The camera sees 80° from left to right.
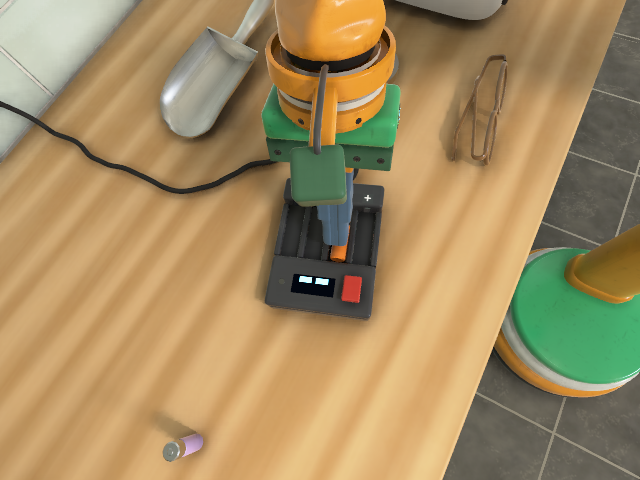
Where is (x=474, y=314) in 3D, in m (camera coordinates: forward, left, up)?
(0.355, -0.144, -0.069)

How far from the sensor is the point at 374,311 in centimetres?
36.5

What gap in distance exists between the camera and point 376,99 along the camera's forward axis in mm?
210

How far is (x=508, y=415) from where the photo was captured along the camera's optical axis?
3.590 ft

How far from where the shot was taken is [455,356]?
0.34 meters

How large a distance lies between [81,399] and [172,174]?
0.25 metres

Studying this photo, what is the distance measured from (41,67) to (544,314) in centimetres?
114.1

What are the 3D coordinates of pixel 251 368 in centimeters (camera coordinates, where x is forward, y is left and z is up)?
(35.8, 6.4, -12.1)

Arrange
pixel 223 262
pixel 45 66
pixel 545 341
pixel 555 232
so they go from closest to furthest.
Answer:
1. pixel 223 262
2. pixel 45 66
3. pixel 545 341
4. pixel 555 232

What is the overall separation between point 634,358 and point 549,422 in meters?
0.29

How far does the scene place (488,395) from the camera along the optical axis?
111.7 cm

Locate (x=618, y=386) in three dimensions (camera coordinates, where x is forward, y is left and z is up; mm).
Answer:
(999, -784, -385)

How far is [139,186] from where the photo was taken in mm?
440

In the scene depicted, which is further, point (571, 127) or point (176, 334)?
point (571, 127)

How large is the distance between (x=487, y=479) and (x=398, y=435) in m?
0.96

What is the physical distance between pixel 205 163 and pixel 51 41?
0.25m

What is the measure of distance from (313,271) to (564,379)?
3.073 feet

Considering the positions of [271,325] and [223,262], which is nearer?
[271,325]

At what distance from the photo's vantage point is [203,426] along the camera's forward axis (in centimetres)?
34.5

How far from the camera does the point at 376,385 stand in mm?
342

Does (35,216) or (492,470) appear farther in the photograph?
(492,470)

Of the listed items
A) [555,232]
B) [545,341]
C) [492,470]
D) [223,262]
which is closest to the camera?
[223,262]

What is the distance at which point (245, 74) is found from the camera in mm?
456
